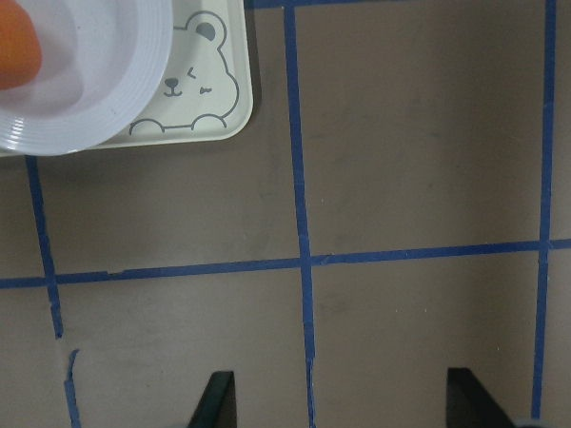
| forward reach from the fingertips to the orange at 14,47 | 20.9 cm |
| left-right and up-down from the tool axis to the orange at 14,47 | 24.7 cm left; 18.6 cm up |
